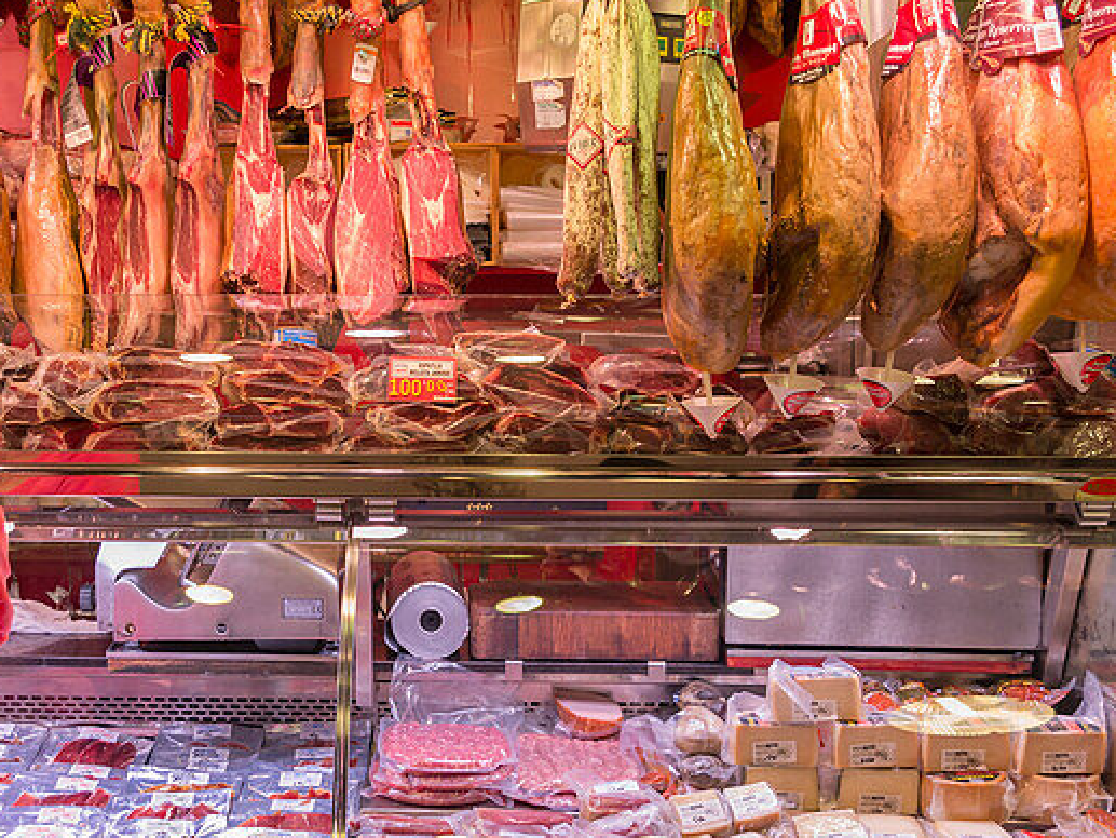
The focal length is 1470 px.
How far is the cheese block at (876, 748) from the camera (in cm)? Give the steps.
Opposite edges: (833, 745), (920, 746)
True size ≈ 18.5 cm
Size in pixels = √((920 - 833)² + (746 - 745)²) = 87 px
Distance = focal length · true size / size in pixels = 1470 · 18.5 / 87 = 312.6 cm
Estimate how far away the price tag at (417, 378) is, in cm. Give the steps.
Opposite edges: (387, 377), (456, 380)
True size ≈ 15.1 cm
Size in pixels = √((456 - 387)² + (380 - 377)²) = 69 px
Distance = focal length · true size / size in pixels = 1470 · 15.1 / 69 = 321.7 cm
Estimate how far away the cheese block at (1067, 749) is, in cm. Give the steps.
Opposite edges: (1020, 745), (1107, 745)
True size ≈ 18.2 cm
Size in pixels = 1107 - 1020 = 87 px
Distance = focal length · true size / size in pixels = 1470 · 18.2 / 87 = 307.5 cm
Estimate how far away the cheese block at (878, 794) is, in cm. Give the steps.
Opposite edges: (837, 788), (919, 791)
True size ≈ 17.4 cm
Size in pixels = √((919 - 837)² + (791 - 788)²) = 82 px
Distance = focal length · true size / size in pixels = 1470 · 17.4 / 82 = 311.9 cm
